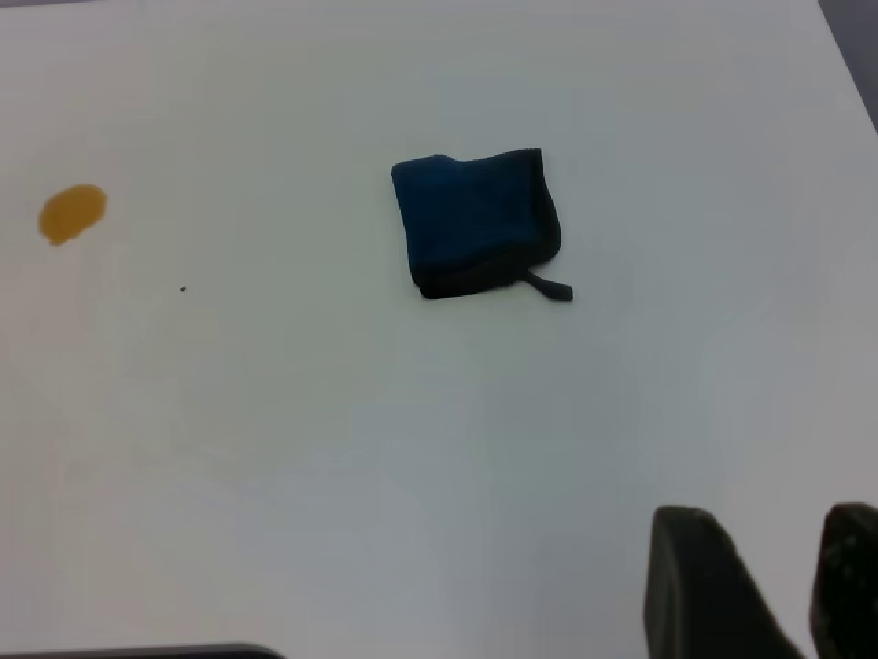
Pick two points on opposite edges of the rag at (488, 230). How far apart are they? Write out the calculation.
True size: about 10.7 cm
Edges: (408, 247), (557, 217)
Size in pixels = sqrt((557 - 408)^2 + (247 - 217)^2) = 152 px
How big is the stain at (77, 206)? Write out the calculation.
True size: about 5.4 cm
Edges: (41, 232), (102, 189)
Size in pixels = sqrt((102 - 41)^2 + (232 - 189)^2) = 75 px
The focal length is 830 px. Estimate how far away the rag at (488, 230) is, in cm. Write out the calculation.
Depth = focal length * true size / size in pixels = 830 * 10.7 / 152 = 58.4 cm
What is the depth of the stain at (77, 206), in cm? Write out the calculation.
Depth = focal length * true size / size in pixels = 830 * 5.4 / 75 = 59.8 cm
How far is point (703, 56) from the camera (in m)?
0.67
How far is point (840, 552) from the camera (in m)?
0.12
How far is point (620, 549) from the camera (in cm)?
47.0
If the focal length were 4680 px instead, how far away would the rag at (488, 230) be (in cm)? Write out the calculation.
Depth = focal length * true size / size in pixels = 4680 * 10.7 / 152 = 329.4 cm
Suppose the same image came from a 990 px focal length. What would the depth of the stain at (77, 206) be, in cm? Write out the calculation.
Depth = focal length * true size / size in pixels = 990 * 5.4 / 75 = 71.3 cm
